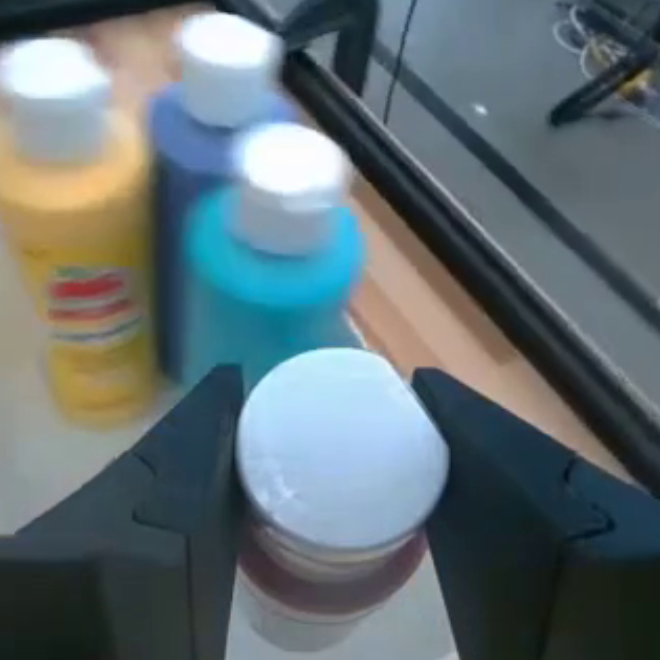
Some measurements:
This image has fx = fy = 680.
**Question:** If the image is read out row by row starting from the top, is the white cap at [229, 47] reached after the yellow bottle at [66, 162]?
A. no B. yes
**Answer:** A. no

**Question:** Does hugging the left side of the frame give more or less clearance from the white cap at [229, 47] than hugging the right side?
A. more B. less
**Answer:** B. less

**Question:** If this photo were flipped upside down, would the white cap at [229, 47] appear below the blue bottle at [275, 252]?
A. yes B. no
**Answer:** A. yes

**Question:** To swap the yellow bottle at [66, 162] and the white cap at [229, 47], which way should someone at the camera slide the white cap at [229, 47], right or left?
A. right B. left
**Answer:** B. left

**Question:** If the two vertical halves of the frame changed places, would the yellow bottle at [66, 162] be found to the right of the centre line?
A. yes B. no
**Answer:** A. yes

